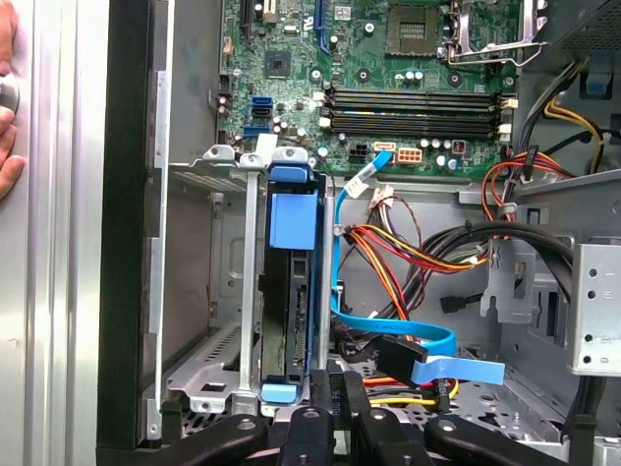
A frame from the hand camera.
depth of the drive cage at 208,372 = 8.7 inches.
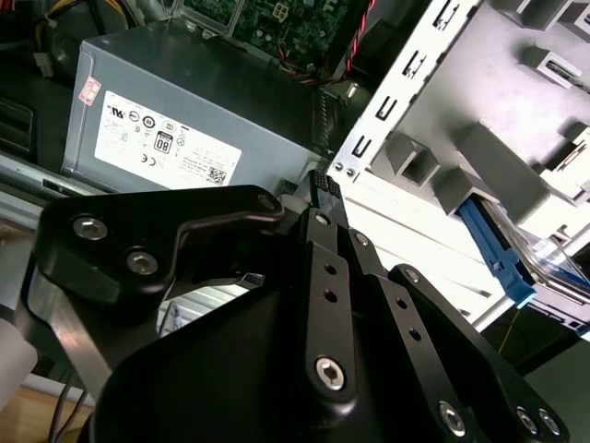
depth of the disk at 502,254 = 11.0 inches.
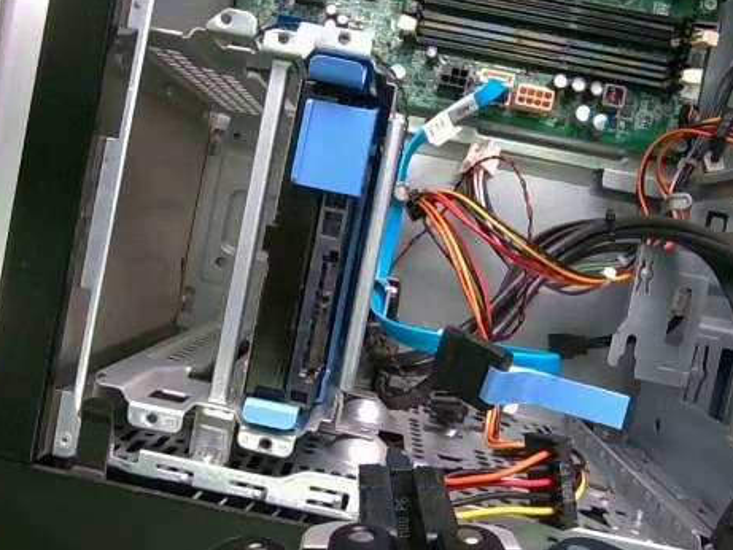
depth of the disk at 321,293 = 7.8 inches.
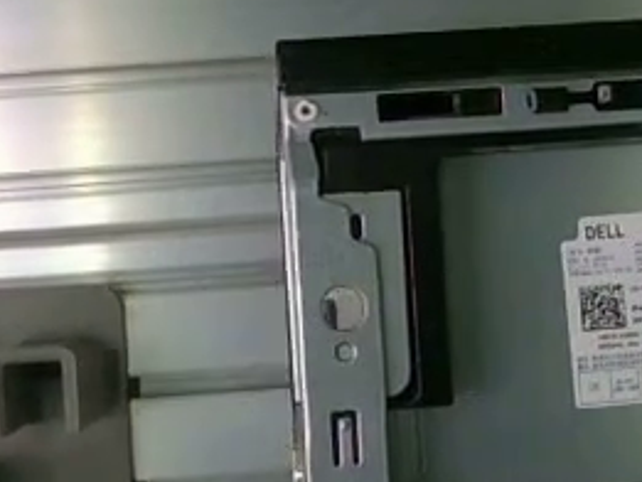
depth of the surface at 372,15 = 14.9 inches.
